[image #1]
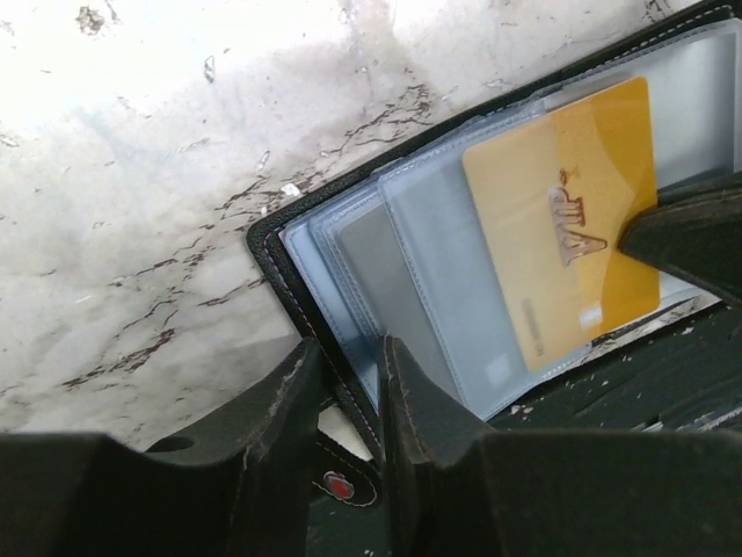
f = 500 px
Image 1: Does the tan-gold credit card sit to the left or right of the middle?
Right.
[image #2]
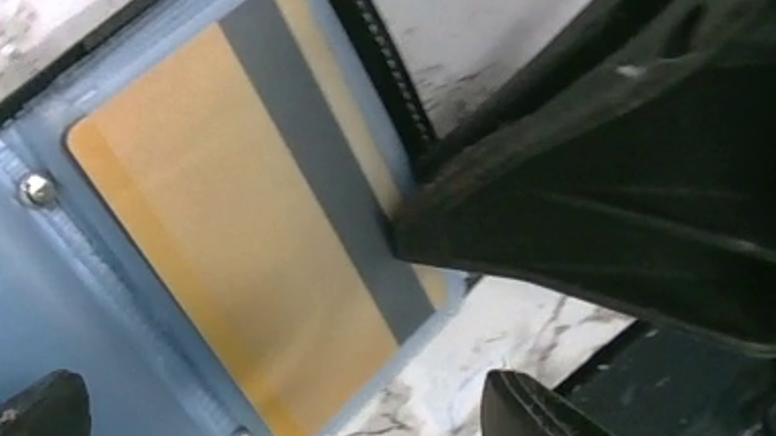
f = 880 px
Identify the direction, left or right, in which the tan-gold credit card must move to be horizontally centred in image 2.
Right.
